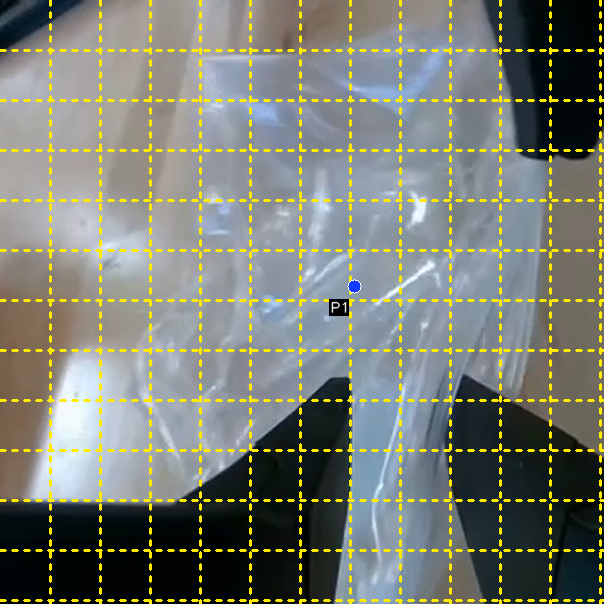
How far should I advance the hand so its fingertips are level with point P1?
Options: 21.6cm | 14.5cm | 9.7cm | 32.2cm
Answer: 9.7cm
